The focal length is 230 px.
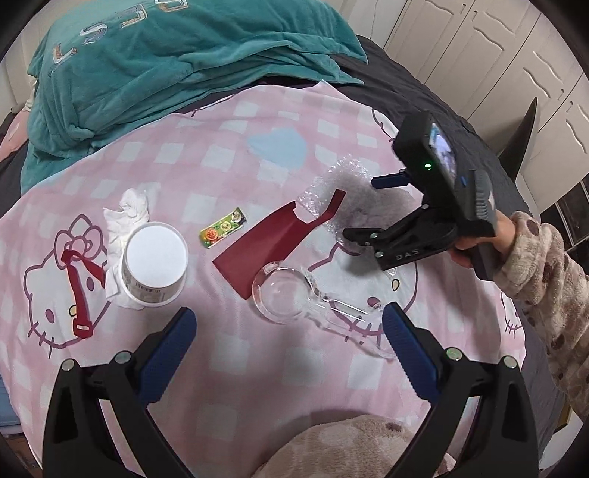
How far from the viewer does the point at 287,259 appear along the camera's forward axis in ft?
0.762

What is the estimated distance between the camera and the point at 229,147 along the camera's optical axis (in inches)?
10.53

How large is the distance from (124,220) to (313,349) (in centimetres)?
22.3

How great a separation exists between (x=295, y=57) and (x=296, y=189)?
1.066ft

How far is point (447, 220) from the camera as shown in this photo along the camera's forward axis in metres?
0.168

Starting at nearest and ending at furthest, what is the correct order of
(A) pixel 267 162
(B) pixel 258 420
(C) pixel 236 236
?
(B) pixel 258 420, (C) pixel 236 236, (A) pixel 267 162

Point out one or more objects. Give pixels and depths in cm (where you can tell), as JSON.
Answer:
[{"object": "teal blanket", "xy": [163, 58]}, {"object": "pink Hello Kitty blanket", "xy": [238, 368], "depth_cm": 17.5}, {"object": "red strip", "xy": [79, 289]}, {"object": "clear plastic shell", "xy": [293, 298]}, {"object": "white paper cup", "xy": [154, 262], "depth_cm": 14.8}, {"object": "crumpled tissue", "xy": [130, 208], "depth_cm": 18.9}]

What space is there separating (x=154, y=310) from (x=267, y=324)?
10.9cm

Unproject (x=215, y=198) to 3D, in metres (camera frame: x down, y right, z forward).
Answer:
(-0.044, -0.086, 0.240)

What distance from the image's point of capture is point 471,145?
52.8 centimetres

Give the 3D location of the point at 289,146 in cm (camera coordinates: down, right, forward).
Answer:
(-12.7, -0.7, 29.9)

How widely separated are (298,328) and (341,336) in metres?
0.043

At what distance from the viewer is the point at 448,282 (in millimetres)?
265

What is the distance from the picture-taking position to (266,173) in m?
0.267

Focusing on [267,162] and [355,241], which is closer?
[355,241]

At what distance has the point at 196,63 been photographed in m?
0.261

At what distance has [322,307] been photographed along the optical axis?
0.711ft

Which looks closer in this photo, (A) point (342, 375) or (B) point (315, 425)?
(B) point (315, 425)
